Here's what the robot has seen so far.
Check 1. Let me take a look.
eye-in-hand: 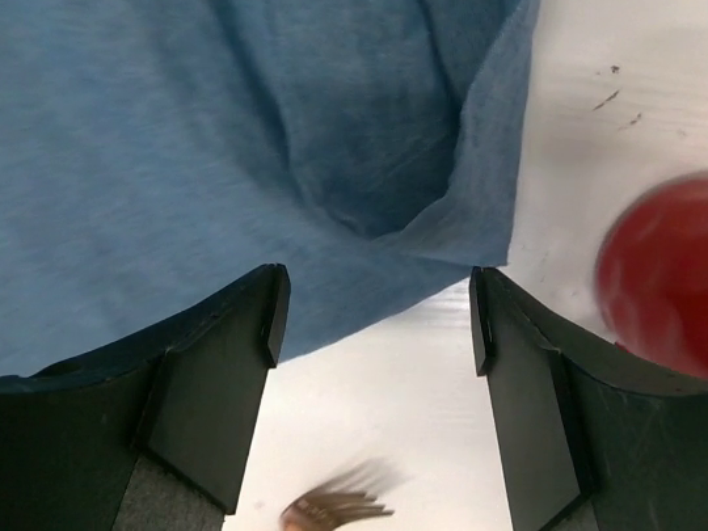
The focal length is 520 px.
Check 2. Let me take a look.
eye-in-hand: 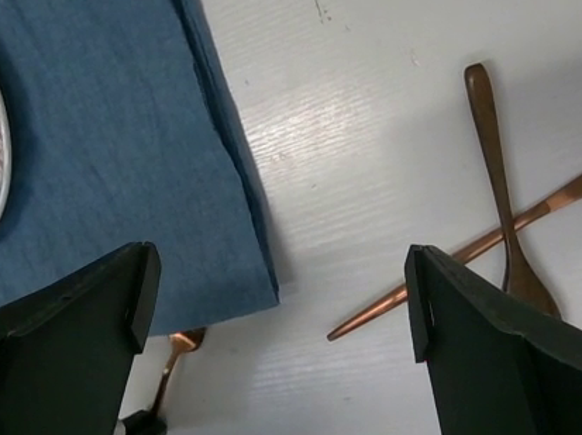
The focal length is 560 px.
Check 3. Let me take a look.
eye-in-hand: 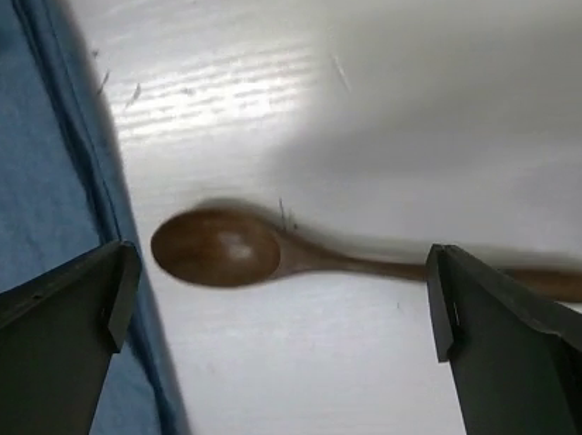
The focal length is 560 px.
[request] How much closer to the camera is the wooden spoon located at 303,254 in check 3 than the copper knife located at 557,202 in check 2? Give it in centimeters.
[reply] 7cm
